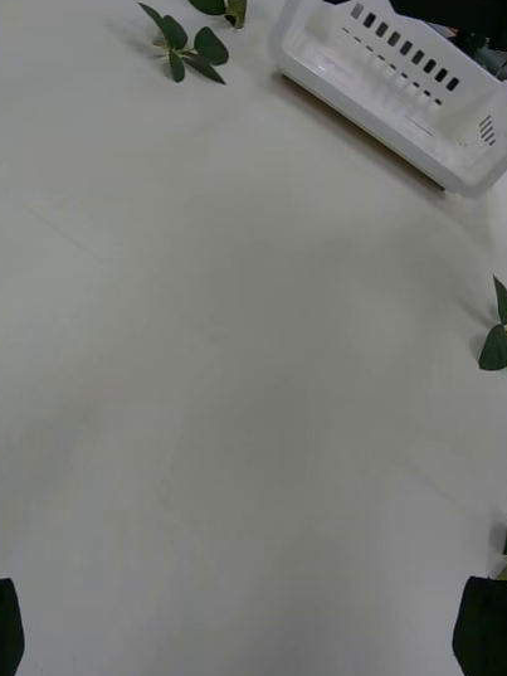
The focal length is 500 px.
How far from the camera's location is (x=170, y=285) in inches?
14.38

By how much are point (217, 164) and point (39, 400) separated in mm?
312

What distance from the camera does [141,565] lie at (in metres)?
0.246

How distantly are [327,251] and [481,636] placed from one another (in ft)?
1.394

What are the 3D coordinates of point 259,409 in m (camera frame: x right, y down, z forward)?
(0.004, 0.049, 0.340)

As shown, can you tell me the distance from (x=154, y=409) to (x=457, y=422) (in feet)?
0.921

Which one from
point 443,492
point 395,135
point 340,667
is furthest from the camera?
point 395,135

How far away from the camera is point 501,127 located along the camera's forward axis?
0.737 m

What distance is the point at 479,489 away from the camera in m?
0.404

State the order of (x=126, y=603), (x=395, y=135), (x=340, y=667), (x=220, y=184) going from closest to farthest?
(x=126, y=603) < (x=340, y=667) < (x=220, y=184) < (x=395, y=135)

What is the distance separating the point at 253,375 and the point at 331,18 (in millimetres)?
734

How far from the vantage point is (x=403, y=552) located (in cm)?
33.0

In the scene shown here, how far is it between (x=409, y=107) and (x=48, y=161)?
69.3 centimetres

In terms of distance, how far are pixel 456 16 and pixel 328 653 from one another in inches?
14.46

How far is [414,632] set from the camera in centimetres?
30.0

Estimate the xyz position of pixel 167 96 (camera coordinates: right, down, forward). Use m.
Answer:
(-0.089, -0.253, 0.516)

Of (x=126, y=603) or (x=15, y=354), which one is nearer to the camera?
(x=126, y=603)

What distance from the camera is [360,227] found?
0.554 meters

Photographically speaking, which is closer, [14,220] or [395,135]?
[14,220]

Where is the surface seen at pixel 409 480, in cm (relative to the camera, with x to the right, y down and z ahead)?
(11.7, 10.7, 37.1)

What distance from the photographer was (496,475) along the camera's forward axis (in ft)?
1.394

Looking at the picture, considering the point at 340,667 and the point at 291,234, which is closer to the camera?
the point at 340,667

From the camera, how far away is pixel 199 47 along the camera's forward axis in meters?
0.596
